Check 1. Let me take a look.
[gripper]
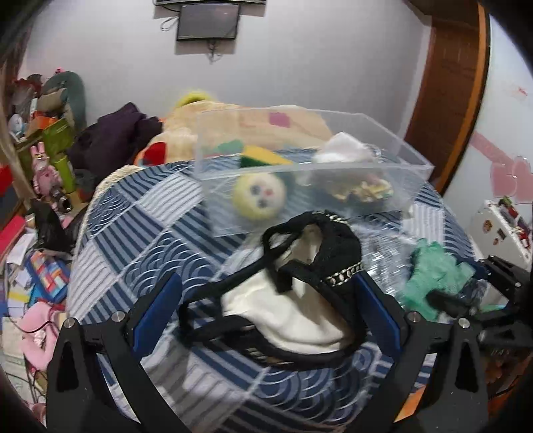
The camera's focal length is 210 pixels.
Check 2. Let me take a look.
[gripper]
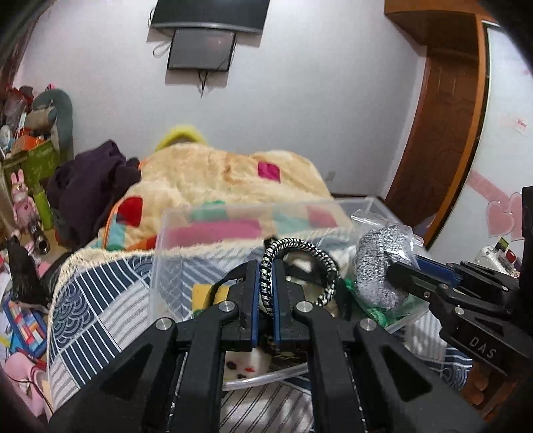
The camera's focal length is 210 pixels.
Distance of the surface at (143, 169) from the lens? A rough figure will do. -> Around 57 centimetres
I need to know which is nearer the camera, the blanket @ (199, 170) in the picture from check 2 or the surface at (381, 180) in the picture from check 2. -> The blanket @ (199, 170) in the picture from check 2
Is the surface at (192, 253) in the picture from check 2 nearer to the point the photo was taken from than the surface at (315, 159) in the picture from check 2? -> Yes
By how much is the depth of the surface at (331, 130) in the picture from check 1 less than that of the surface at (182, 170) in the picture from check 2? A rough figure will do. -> 28 centimetres
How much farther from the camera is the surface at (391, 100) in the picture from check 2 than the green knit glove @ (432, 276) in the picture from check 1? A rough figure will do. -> 137 centimetres
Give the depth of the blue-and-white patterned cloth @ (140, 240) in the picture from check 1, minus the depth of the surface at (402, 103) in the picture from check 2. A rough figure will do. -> -137 centimetres
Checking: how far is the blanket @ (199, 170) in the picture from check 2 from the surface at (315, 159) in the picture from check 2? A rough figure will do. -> Around 128 centimetres
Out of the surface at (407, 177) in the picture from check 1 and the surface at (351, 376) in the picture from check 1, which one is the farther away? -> The surface at (407, 177) in the picture from check 1
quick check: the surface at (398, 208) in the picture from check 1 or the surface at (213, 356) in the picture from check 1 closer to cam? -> The surface at (213, 356) in the picture from check 1
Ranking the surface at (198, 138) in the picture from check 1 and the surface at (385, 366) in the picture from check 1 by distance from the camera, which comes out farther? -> The surface at (198, 138) in the picture from check 1
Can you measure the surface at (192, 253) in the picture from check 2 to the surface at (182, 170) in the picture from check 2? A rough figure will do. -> Around 44 centimetres
